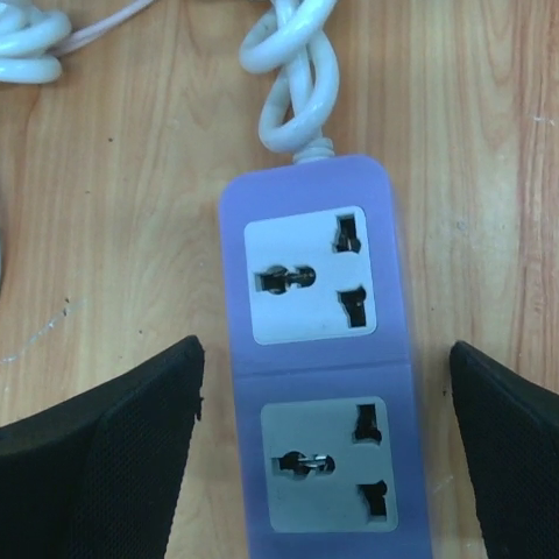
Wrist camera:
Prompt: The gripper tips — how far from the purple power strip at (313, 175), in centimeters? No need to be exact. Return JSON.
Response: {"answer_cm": 5}

